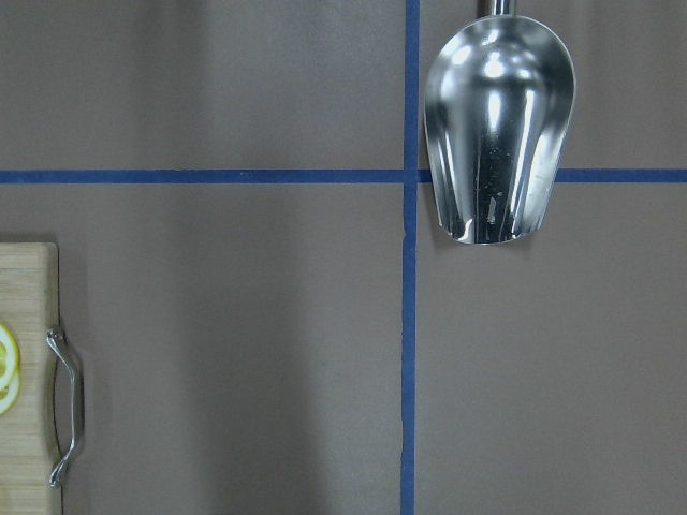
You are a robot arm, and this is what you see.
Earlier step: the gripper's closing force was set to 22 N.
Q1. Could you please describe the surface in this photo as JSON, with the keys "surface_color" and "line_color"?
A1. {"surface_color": "grey-brown", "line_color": "blue"}

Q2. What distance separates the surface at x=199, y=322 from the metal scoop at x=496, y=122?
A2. Approximately 0.254m.

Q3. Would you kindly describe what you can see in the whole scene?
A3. A shiny metal scoop lies near the top of a plain, flat surface marked with crossing blue lines. At the left edge, part of a light wooden board with a metal handle is visible, with yellow and white lemon-like slices on it. The rest of the surface is mostly empty.

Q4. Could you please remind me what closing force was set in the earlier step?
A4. 22 N

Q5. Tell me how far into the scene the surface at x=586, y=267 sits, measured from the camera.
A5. Approximately 0.362m.

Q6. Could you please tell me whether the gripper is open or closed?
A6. Can't tell; no gripper fingers are visible.

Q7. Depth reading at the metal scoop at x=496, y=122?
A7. Approximately 0.331m.

